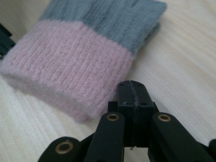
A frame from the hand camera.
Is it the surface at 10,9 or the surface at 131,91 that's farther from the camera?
the surface at 10,9
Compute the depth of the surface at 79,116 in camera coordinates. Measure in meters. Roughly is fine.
0.12 m
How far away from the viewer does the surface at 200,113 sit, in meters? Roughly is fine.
0.12 m
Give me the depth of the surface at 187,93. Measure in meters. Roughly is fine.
0.12 m
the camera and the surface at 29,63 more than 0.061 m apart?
yep
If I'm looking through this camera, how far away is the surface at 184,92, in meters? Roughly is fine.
0.12 m
